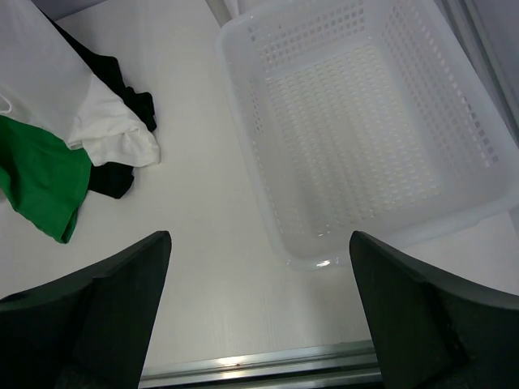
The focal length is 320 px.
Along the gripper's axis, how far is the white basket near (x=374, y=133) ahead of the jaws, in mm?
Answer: 278 mm in the pointing direction.
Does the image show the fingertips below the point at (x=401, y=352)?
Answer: No.
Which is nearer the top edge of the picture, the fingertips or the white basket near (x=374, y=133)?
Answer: The white basket near (x=374, y=133) is nearer the top of the picture than the fingertips.
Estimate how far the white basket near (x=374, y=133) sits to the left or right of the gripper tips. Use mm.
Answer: That's 161 mm right.
